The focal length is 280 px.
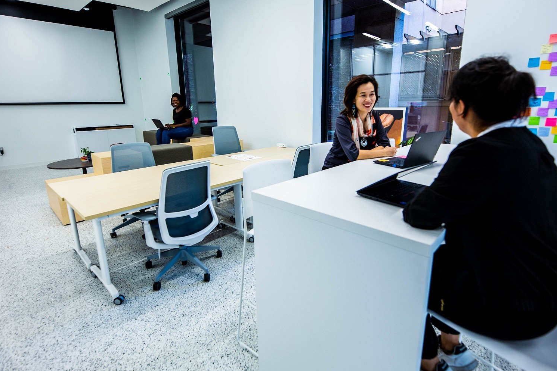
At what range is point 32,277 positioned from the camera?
7.96 feet

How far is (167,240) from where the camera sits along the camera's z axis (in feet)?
6.89

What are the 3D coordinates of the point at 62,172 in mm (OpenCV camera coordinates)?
(-4295, -281, 5831)

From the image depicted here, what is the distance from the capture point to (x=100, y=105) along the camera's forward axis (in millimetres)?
6988

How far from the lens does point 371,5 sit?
333 cm

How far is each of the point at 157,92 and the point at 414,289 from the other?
7360mm

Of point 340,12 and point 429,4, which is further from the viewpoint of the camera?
point 340,12

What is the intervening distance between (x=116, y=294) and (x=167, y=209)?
69cm

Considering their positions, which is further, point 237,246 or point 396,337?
point 237,246

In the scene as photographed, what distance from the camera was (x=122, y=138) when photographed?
7.20 m

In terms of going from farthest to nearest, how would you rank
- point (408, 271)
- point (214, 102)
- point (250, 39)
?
1. point (214, 102)
2. point (250, 39)
3. point (408, 271)

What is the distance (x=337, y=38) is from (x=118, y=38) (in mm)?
5987

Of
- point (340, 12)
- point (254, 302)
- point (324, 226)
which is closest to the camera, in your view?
point (324, 226)

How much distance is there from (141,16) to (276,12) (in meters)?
4.61

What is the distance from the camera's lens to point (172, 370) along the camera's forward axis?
1.59 metres

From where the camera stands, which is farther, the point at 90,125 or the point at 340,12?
the point at 90,125

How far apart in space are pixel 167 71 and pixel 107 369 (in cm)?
605

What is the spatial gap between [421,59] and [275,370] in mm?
3129

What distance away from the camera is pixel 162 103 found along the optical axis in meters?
6.80

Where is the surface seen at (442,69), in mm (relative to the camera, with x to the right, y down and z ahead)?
(1699, -1198, 2789)

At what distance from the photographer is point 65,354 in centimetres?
172

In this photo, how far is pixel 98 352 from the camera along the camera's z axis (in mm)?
1719

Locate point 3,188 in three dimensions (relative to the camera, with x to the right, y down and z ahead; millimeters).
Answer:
(-4506, 32, 4846)
